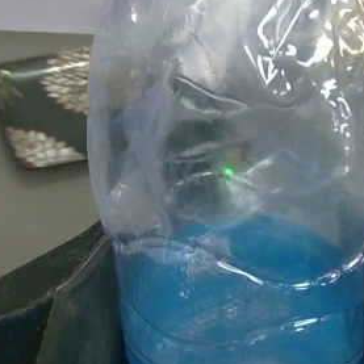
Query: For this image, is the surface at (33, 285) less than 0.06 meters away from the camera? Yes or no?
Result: No.
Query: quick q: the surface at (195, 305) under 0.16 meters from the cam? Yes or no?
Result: Yes.
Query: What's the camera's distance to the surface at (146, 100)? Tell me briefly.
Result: It's roughly 0.086 meters from the lens.
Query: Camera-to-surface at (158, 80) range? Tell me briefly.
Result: The camera is 0.084 meters from the surface at (158, 80).
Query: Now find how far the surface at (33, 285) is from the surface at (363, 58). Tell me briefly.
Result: About 0.065 meters apart.
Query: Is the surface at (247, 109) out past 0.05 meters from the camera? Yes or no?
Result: Yes.
